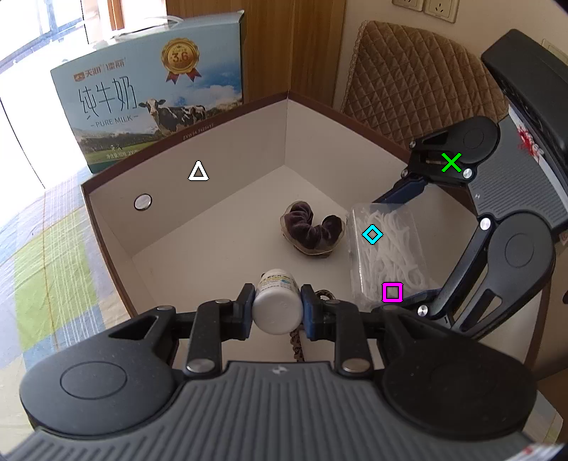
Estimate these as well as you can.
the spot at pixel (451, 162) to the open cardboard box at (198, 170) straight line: 9.4 inches
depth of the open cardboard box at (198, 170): 10.6 inches
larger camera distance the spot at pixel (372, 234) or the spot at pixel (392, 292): the spot at pixel (372, 234)
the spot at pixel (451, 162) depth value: 6.3 inches
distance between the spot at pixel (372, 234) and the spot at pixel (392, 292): 1.9 inches
